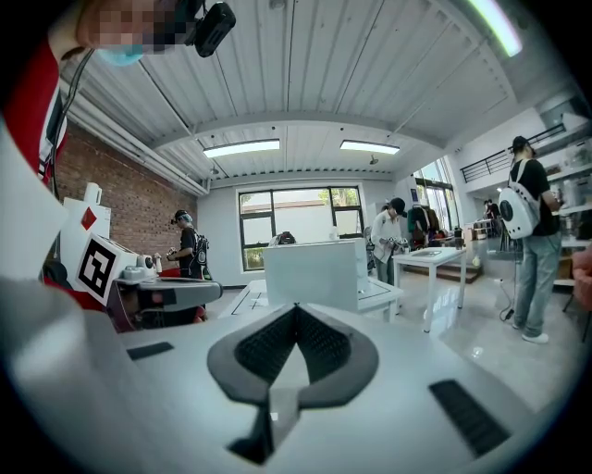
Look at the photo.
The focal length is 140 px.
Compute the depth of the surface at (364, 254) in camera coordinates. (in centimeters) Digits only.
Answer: 59.0
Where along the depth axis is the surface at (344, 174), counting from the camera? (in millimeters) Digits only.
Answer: 3539
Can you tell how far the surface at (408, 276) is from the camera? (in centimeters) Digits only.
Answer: 262.9
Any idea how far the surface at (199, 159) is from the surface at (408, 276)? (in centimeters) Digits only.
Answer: 518.6
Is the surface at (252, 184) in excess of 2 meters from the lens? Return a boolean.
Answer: true
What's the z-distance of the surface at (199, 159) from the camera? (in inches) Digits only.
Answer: 91.7
